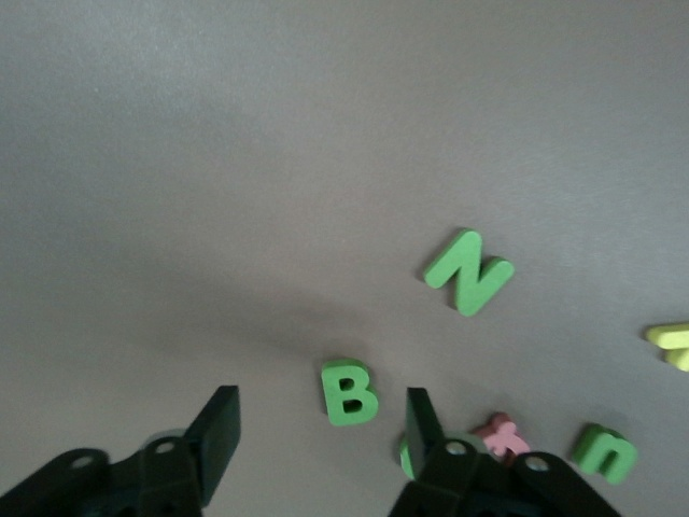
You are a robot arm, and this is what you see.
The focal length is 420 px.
[request] Quick one: lateral offset from the jaws to the small green letter @ (x=350, y=395)?
[reply] right by 0.5 in
[request] Report the distance the small green letter @ (x=350, y=395) lies ahead of the fingertips along the gripper's heading.
[reply] 1.4 in
